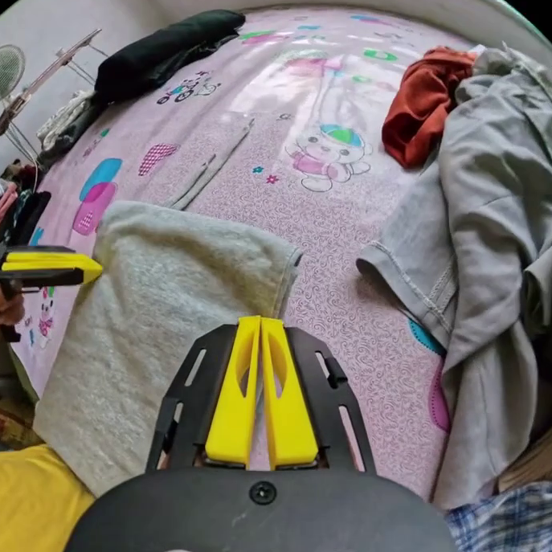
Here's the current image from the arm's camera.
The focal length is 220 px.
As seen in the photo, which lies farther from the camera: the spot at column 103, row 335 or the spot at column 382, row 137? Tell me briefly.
The spot at column 382, row 137.
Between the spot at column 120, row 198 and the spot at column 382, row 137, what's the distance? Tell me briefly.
Estimated: 0.450m.
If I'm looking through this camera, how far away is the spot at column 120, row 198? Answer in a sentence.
I'd estimate 0.361m.
